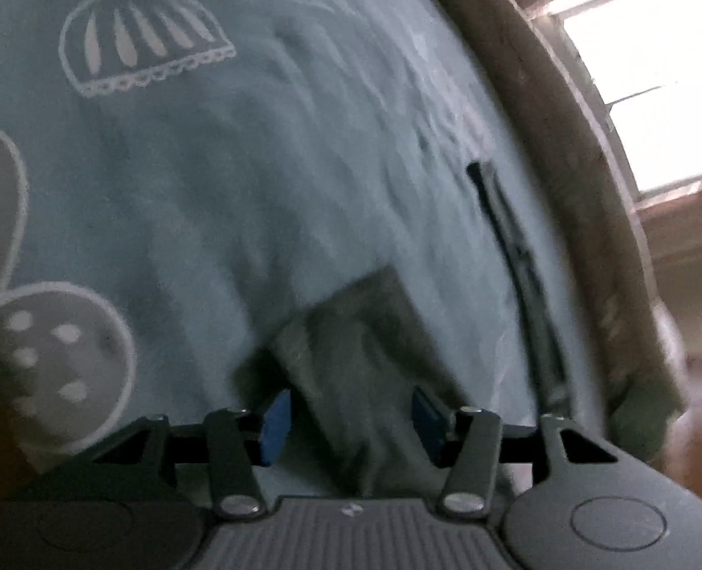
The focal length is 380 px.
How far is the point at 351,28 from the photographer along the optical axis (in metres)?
0.30

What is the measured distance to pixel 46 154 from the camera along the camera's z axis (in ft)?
0.33

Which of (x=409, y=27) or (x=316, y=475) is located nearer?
(x=316, y=475)

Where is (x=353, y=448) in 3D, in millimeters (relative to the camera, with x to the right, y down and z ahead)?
(1, 77, 167)

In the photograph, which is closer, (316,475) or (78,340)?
(78,340)

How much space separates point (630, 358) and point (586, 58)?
7.121 ft

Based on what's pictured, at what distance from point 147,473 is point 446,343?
0.23 meters

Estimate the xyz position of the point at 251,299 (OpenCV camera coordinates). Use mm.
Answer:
(-42, 6, 156)

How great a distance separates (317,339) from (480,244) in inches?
9.60

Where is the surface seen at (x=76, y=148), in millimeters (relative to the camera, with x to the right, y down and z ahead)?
(-105, -53, 111)

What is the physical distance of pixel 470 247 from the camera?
34.1 centimetres

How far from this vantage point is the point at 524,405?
35.8 cm

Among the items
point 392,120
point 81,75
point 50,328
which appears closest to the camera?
point 50,328

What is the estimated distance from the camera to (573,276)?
86.7 cm

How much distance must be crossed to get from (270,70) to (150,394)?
19.1 cm

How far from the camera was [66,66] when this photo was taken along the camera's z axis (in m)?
0.11

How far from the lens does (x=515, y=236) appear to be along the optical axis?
458 mm

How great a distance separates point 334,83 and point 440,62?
339mm

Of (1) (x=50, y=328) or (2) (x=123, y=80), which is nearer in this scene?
(1) (x=50, y=328)

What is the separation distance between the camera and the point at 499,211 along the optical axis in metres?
0.44

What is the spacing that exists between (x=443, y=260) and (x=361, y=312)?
0.388ft

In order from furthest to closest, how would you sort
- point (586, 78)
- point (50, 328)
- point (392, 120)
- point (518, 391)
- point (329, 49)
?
1. point (586, 78)
2. point (518, 391)
3. point (392, 120)
4. point (329, 49)
5. point (50, 328)

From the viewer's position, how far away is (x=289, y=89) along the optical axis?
21.1cm
